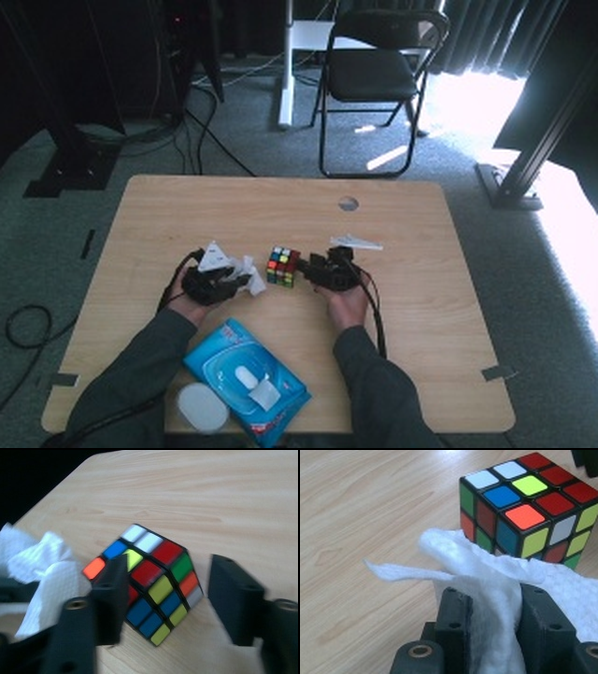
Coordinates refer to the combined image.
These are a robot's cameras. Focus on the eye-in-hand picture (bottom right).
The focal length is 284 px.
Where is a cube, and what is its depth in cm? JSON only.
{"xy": [529, 507], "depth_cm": 13.7}
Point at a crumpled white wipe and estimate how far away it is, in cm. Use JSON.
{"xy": [496, 583], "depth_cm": 8.6}
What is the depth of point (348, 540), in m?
0.21
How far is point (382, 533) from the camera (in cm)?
21.2
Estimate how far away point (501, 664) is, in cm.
8.0
